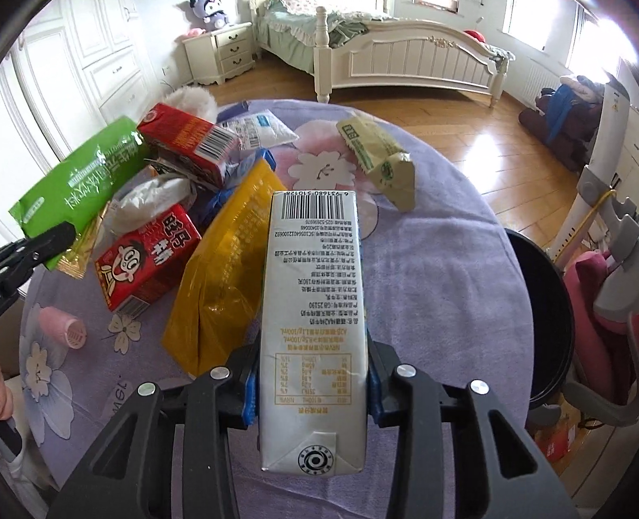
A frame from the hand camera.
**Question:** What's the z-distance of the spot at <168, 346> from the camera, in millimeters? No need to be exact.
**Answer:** 131

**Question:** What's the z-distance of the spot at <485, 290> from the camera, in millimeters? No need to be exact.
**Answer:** 146

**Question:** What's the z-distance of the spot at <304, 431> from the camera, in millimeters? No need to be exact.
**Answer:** 69

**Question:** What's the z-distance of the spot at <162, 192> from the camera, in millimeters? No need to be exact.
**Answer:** 142

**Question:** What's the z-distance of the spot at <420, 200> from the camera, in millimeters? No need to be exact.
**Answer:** 190

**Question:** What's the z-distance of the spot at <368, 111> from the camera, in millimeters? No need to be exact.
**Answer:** 1314

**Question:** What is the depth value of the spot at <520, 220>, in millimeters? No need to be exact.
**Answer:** 889

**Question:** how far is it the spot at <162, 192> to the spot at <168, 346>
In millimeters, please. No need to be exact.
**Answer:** 103

